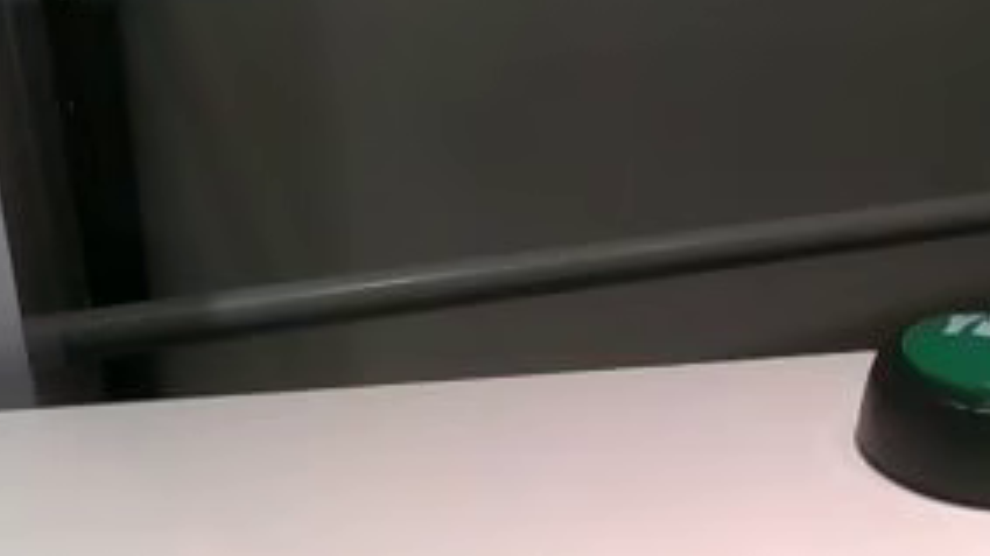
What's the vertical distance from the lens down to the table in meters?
0.195

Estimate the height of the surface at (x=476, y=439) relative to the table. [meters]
0.000

